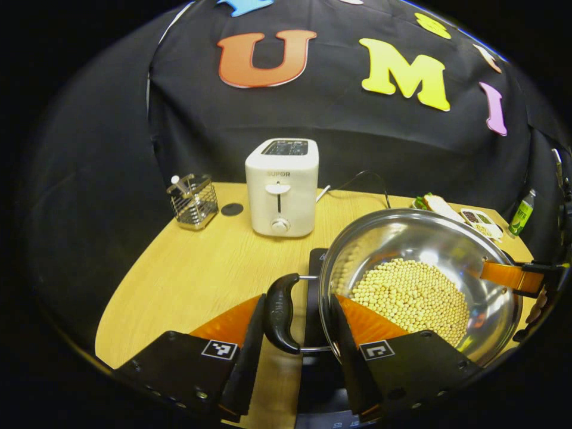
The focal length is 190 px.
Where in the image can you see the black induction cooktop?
(314, 280)

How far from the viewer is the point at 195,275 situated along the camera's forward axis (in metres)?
0.260

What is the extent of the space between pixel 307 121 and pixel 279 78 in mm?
182

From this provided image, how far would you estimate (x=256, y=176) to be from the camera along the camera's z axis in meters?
0.274

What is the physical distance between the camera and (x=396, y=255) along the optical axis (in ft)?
0.692

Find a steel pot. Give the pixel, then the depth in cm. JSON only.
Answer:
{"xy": [431, 238], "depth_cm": 20.0}

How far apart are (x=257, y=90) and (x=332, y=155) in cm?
33.1

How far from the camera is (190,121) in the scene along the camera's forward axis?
50.6 cm

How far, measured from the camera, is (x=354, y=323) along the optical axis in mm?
89

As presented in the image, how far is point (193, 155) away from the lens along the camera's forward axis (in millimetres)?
578

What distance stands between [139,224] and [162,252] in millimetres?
397

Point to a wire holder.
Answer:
[193, 203]

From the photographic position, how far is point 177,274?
0.849ft

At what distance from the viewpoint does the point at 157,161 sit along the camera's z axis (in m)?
0.566

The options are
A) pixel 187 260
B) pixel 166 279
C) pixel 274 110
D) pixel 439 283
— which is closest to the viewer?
pixel 439 283

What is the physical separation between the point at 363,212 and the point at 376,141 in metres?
0.280

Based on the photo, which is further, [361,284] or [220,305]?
[220,305]

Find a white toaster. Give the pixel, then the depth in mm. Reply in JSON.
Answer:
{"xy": [282, 187], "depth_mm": 274}

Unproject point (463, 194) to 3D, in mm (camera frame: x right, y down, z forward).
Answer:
(737, -102, 537)

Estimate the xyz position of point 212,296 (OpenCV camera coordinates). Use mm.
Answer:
(-106, 128, 231)

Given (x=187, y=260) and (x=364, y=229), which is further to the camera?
(x=187, y=260)
